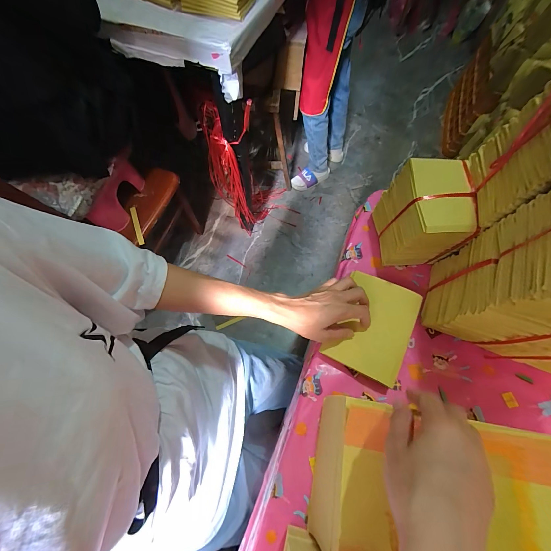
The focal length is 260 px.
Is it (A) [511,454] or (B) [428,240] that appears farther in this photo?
(B) [428,240]

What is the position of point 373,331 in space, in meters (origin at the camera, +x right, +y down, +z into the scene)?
(0.157, 0.089, 0.418)

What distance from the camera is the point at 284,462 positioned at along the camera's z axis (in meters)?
0.369

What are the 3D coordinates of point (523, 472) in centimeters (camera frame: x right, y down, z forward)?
(26.2, 20.7, 27.6)

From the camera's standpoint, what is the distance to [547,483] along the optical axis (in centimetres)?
27.3

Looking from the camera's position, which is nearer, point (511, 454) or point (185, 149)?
point (511, 454)

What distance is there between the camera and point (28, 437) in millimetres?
162

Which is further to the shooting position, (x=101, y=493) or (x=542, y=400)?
(x=542, y=400)

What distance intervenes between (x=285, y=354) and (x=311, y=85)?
1.100 metres

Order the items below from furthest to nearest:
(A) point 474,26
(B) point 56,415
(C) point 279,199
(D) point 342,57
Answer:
(A) point 474,26 > (C) point 279,199 > (D) point 342,57 > (B) point 56,415

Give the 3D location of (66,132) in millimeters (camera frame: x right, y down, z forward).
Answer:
(-531, -363, 667)

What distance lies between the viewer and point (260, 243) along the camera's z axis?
1.345 metres

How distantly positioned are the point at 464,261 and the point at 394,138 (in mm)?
1443

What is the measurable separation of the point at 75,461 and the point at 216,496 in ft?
1.278

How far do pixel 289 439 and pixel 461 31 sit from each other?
261.3 centimetres

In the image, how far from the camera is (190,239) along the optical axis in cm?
138.2

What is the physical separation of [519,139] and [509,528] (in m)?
0.416

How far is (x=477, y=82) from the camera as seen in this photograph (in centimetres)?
136.3

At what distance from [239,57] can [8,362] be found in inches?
29.64

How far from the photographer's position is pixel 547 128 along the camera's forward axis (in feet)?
0.917

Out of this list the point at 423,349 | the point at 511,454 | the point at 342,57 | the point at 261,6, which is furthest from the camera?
the point at 342,57

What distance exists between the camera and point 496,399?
1.324ft

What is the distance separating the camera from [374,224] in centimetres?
51.3
